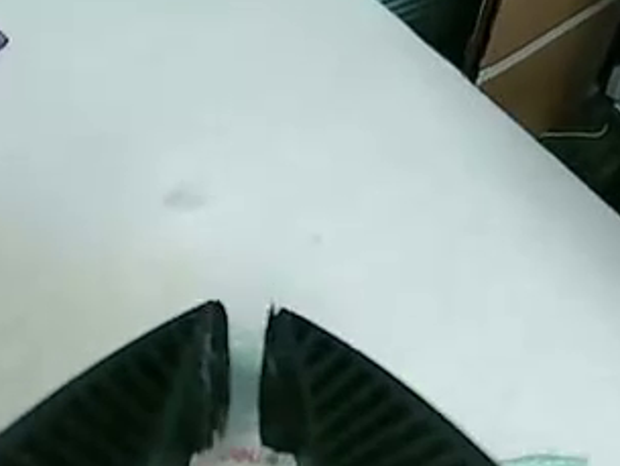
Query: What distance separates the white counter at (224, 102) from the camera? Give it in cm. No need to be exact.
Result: 49
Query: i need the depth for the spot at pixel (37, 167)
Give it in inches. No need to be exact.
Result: 17
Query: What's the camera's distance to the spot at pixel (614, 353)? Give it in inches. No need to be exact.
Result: 18
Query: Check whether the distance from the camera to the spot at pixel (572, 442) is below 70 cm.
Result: yes
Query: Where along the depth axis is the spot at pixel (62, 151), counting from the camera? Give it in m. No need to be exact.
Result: 0.45
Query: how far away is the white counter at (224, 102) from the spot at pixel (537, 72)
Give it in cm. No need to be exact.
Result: 88
